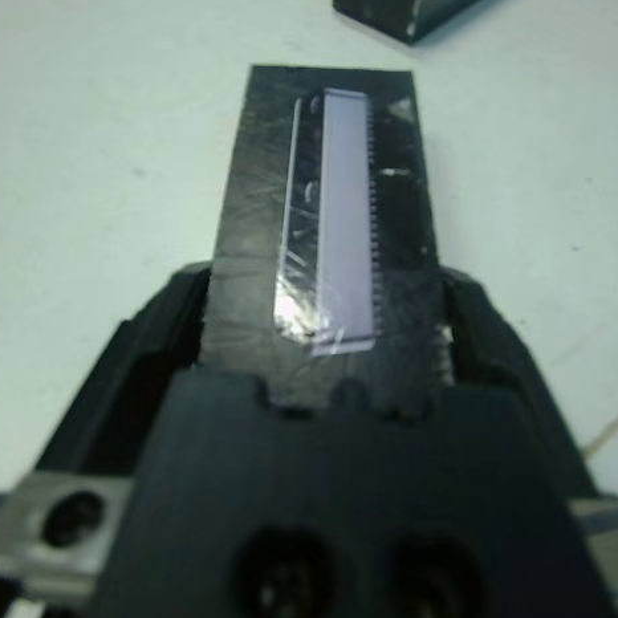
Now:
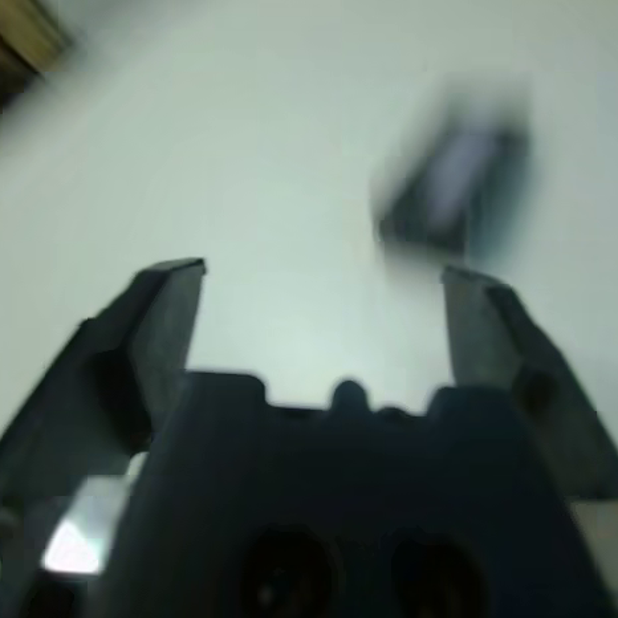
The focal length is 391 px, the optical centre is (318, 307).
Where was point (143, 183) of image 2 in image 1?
out of view
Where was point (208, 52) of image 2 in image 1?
out of view
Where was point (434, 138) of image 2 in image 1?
out of view
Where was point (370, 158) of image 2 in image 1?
out of view
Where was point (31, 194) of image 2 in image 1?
out of view
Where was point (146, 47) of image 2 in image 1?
out of view
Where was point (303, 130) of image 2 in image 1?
out of view
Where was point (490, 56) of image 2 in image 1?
out of view
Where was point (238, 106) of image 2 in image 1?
out of view
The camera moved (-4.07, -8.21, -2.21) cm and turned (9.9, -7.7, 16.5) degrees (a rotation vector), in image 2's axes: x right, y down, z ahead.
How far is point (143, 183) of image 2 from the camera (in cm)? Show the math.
Same point in image 1: out of view, so can't triangulate
Depth ≈ 35.0 cm
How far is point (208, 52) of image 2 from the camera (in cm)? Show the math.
Same point in image 1: out of view, so can't triangulate
Depth ≈ 47.1 cm
